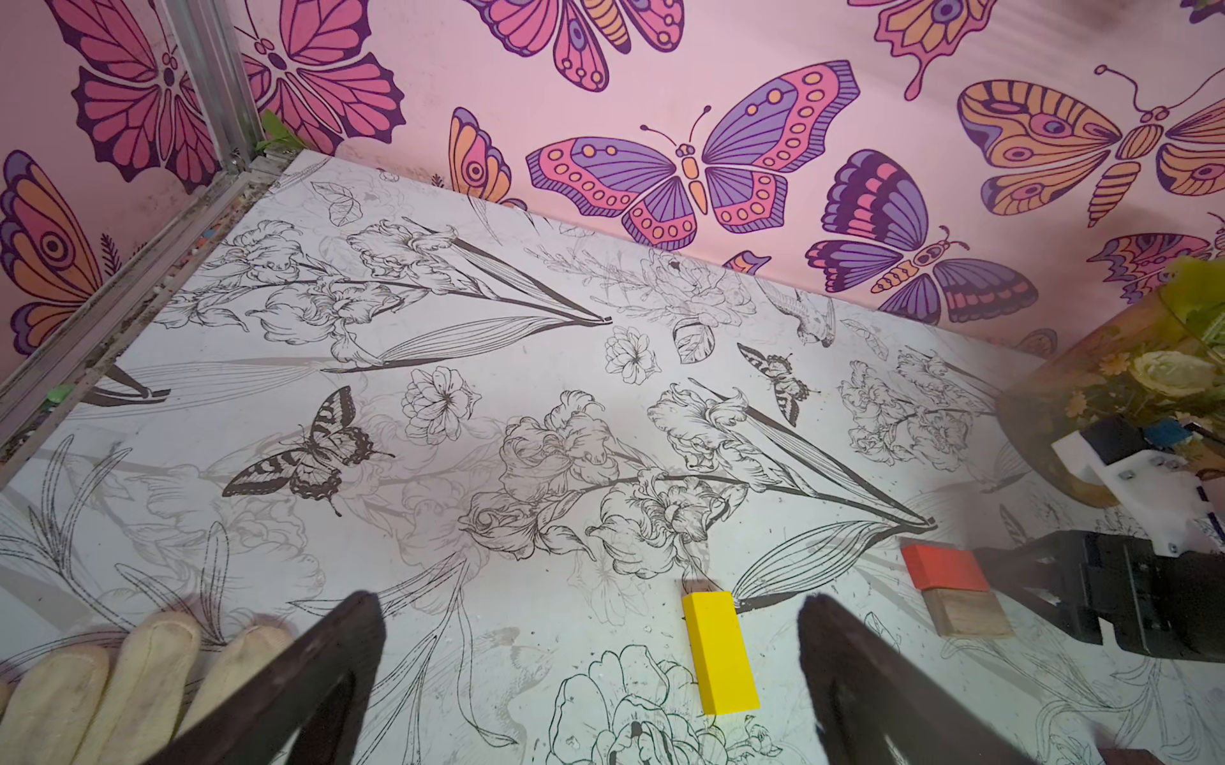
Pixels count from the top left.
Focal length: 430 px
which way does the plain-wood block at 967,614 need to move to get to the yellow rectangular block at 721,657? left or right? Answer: Left
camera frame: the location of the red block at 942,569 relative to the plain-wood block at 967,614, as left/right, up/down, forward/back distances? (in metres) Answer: 0.006m to the left; 0.025m up; 0.017m forward
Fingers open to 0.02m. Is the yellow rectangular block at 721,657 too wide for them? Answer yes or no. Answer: Yes
